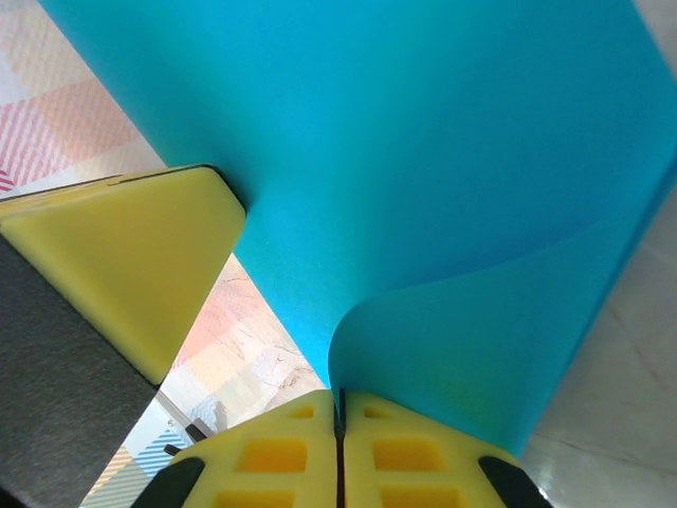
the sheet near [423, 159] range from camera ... 6 cm
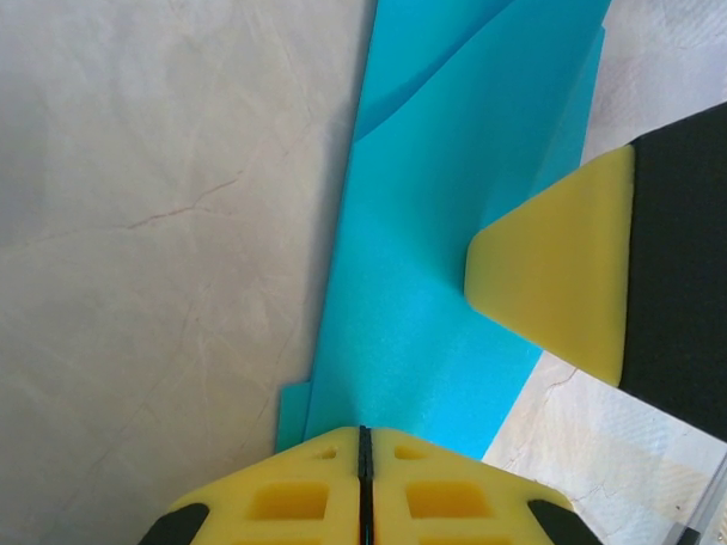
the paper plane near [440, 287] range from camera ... 10 cm
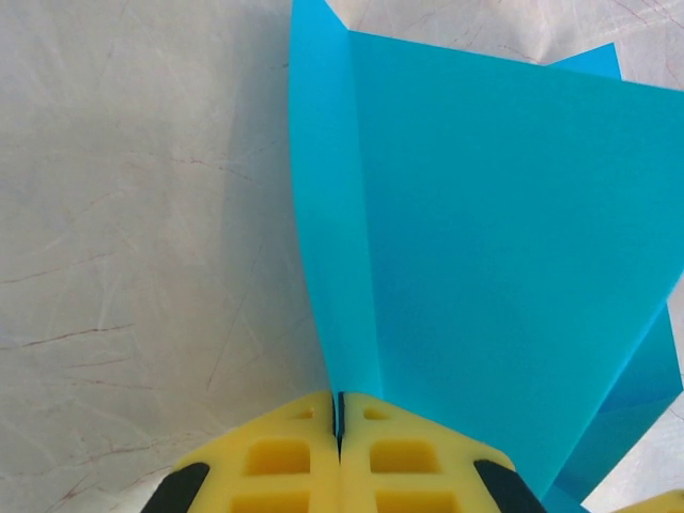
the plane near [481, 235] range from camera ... 10 cm
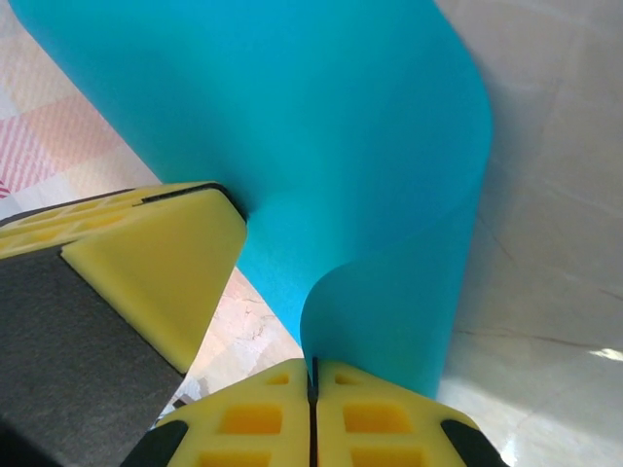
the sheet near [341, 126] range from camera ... 7 cm
